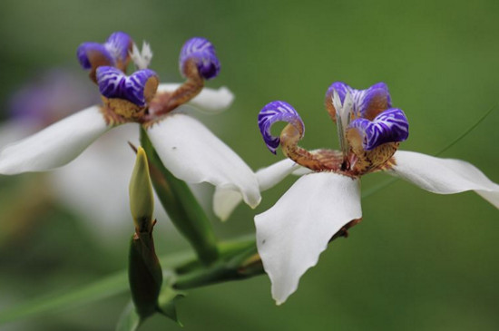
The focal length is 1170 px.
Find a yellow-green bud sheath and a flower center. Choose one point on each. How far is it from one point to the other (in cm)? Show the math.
Yellow-green bud sheath: at (141, 194), depth ≈ 33.2 cm
Flower center: at (353, 130), depth ≈ 34.6 cm
Offset across the image ≈ 6.4 cm
Depth offset = 34.6 - 33.2 = 1.4 cm
Total distance = √(offset across the image² + depth offset²) = √(6.4² + 1.4²) = 6.6 cm
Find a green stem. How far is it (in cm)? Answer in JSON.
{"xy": [181, 206], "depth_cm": 36.8}
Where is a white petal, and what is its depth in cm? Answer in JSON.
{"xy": [304, 227], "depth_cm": 31.2}
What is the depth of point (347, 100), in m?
0.360
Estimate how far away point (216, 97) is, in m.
0.414
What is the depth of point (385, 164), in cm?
34.7
